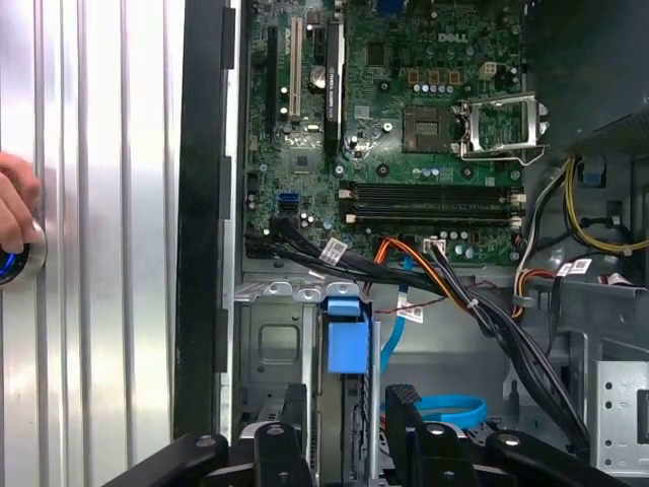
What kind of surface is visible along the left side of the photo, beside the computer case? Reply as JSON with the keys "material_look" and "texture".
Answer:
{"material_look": "silvery metal", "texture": "ridged"}
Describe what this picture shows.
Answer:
An opened desktop computer case with a green motherboard, bundles of cables and blue parts inside, next to a ridged metallic surface where a person's hand is partly visible, with black gripper fingers at the bottom edge.
How far from the camera would you say pixel (490, 197) is (mm)?
Answer:
349mm
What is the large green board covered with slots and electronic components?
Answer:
A computer motherboard
Check whether the distance from the camera to pixel (131, 355) is below 190mm. Write 1 for yes and 0 for no.
Answer:
0
Distance from camera: which is greater, the spot at (345, 341) or pixel (321, 90)?
Answer:
Pixel (321, 90)
